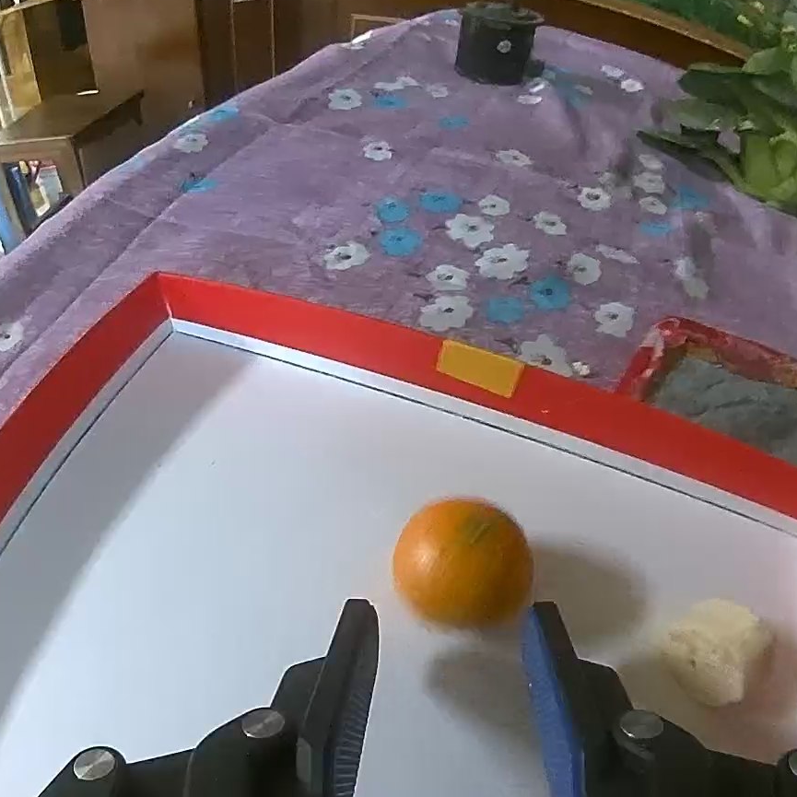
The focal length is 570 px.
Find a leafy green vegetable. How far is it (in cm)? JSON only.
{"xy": [778, 150], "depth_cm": 28.1}
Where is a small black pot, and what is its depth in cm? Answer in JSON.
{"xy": [499, 44], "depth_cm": 33.7}
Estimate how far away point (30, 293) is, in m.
0.199
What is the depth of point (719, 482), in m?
0.171
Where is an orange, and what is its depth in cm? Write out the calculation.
Position in the image: (462, 560)
Edge pixels: (392, 564), (533, 564)
Size in the image = 533 - 392 = 141 px
Real size ≈ 3.3 cm
Distance = focal length × real size / size in the image = 570 × 3.3 / 141 = 13.3 cm
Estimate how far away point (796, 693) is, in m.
0.142
